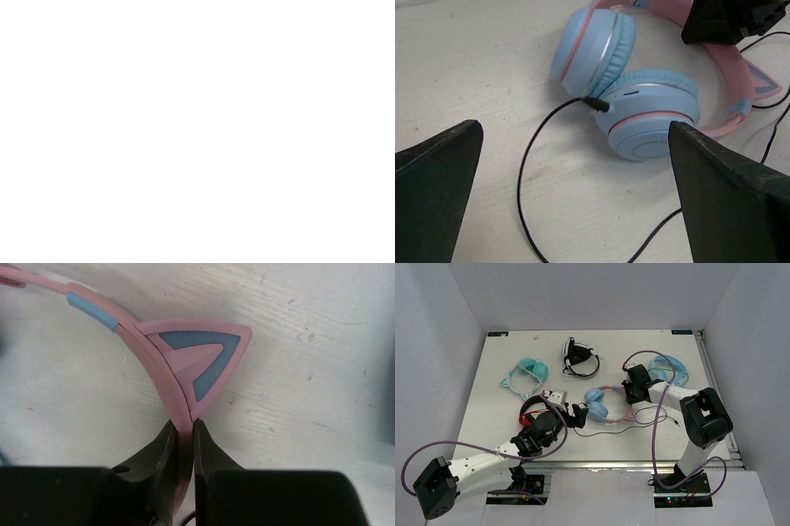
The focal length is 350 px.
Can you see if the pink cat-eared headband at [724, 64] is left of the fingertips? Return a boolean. False
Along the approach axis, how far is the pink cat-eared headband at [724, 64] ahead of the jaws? 175mm.
